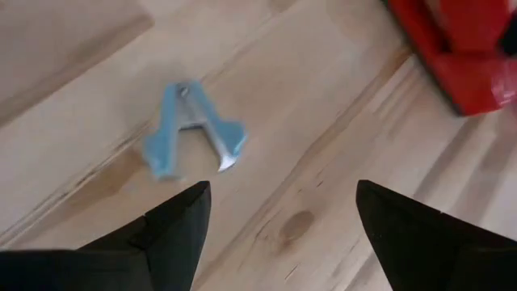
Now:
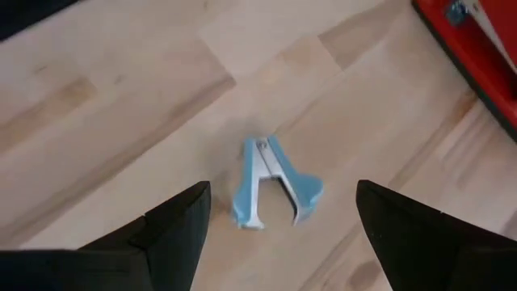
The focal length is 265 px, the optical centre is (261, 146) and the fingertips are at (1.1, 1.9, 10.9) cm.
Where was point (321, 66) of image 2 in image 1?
[252, 10]
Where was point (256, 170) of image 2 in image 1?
[176, 117]
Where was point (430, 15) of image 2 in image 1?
out of view
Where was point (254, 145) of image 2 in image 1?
[174, 90]
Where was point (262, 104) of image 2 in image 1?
[187, 48]
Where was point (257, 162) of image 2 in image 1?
[177, 110]
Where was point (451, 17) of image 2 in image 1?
out of view
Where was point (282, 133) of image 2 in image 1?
[208, 81]
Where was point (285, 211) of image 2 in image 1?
[207, 159]
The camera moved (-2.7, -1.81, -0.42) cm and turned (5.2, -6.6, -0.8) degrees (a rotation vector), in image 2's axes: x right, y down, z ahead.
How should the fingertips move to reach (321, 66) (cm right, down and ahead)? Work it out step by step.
In image 1: (252, 10)
Lens distortion: small
Without the rotation = (252, 10) rotated by (-5.2, 6.6, 0.8) degrees = (284, 39)
Parallax in x = 284 - 321 = -37 px
Pixels from centre = 284 - 261 = 23 px
Depth = (focal length * move right - pixels from centre * move ahead) / parallax = (265 * (-2.7) - 23 * (-0.42)) / (-37) = (-715.5 - (-9.66)) / (-37) = -705.84 / (-37) = 19.1 cm
Right of the camera = (x - centre x) * depth / focal length = (321 - 261) * 19.1 / 265 = 4.3 cm
Down from the camera = (y - centre y) * depth / focal length = (66 - 146) * 19.1 / 265 = -5.8 cm
Offset = (right, down, depth) - fingertips = (4.3, -5.8, 19.1) - (1.1, 1.9, 10.9) = (3.2, -7.7, 8.2) cm
Between the fingers? no
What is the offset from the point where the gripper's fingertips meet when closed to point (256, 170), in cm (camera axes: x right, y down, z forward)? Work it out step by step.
In image 1: (176, 117)
Lens distortion: small
Without the rotation = (176, 117) rotated by (-5.2, 6.6, 0.8) degrees = (209, 141)
Parallax in x = 209 - 256 = -47 px
Pixels from centre = 209 - 261 = -52 px
Depth = (focal length * move right - pixels from centre * move ahead) / parallax = (265 * (-2.7) - (-52) * (-0.42)) / (-47) = (-715.5 - 21.84) / (-47) = -737.34 / (-47) = 15.7 cm
Right of the camera = (x - centre x) * depth / focal length = (256 - 261) * 15.7 / 265 = -0.3 cm
Down from the camera = (y - centre y) * depth / focal length = (170 - 146) * 15.7 / 265 = 1.4 cm
Offset = (right, down, depth) - fingertips = (-0.3, 1.4, 15.7) - (1.1, 1.9, 10.9) = (-1.4, -0.5, 4.8) cm
Between the fingers? no
